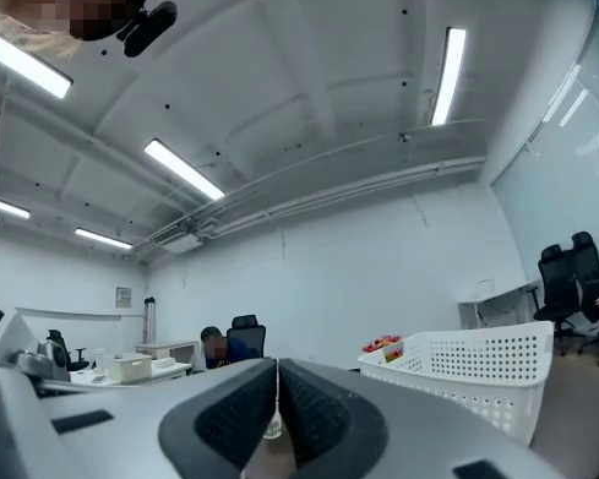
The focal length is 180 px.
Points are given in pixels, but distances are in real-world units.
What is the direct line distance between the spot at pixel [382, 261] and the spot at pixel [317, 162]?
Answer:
About 1.94 metres apart.
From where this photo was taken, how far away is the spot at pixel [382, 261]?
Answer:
Roughly 2.78 metres.
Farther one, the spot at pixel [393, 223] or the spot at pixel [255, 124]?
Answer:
Probably the spot at pixel [393, 223].
